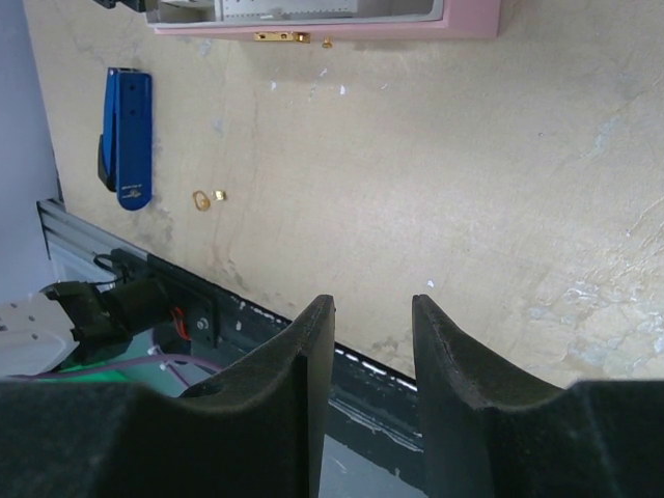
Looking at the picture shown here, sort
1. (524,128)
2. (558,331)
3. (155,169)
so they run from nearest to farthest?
(524,128)
(558,331)
(155,169)

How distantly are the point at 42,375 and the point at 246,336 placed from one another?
195 millimetres

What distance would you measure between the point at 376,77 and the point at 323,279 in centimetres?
18.6

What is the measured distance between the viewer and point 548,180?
10.85 inches

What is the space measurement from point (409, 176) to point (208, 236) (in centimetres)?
26.2

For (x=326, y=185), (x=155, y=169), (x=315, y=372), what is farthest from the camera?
(x=155, y=169)

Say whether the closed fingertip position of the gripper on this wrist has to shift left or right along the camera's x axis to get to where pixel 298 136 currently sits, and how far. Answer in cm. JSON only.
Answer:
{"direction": "left", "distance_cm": 4.1}

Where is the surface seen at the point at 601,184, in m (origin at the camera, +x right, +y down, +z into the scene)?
(0.163, -0.039, 0.258)

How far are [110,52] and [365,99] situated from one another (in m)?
0.330

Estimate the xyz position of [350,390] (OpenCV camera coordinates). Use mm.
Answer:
(19, 139, 441)

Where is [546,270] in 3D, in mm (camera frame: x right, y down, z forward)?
(146, 14, 294)

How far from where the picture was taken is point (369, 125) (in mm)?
343

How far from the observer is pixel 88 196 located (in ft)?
2.109

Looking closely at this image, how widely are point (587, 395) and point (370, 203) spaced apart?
337 mm

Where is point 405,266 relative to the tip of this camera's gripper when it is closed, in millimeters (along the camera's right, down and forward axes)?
(46, -4, 214)

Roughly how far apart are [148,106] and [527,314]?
428mm

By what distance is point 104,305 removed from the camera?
519 millimetres

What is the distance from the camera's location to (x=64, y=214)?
2.290 feet

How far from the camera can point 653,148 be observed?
23.6 centimetres

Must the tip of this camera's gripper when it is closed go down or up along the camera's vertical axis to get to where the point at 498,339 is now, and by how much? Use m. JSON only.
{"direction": "down", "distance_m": 0.052}

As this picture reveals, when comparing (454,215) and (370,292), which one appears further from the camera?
(370,292)

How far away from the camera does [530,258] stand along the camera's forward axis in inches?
11.72

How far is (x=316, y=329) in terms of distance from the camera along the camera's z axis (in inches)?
4.29

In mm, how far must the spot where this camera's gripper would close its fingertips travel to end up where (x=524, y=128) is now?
192

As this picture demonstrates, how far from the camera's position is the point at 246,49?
0.395 metres

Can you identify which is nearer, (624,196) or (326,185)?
(624,196)
